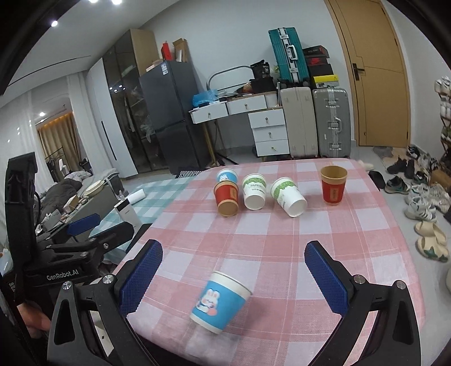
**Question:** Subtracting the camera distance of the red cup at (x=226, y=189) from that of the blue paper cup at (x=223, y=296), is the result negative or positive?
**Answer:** negative

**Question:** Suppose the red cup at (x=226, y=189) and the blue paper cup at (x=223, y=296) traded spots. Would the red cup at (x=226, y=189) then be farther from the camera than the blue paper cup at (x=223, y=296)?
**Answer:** no

